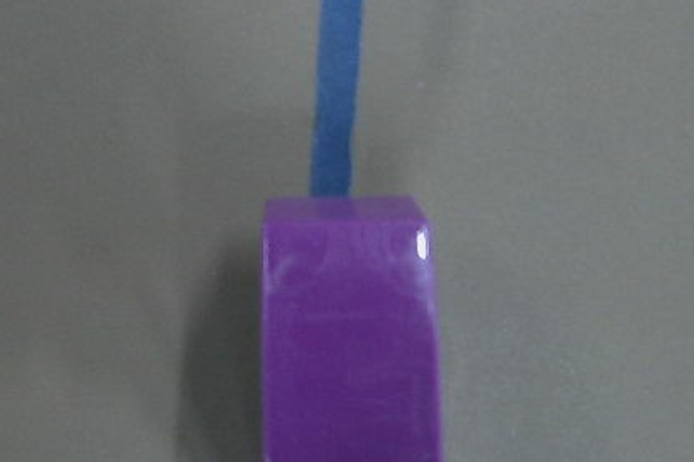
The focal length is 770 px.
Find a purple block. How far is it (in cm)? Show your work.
Position in the image: (348, 280)
Edges: (263, 373), (437, 371)
Span in pixels = √((437 - 263)² + (373 - 371)²) = 174 px
True span ≈ 3.2 cm
Depth = focal length · true span / span in pixels = 770 · 3.2 / 174 = 14.2 cm
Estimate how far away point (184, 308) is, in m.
0.183
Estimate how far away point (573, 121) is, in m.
0.184
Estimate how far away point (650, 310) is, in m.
0.189
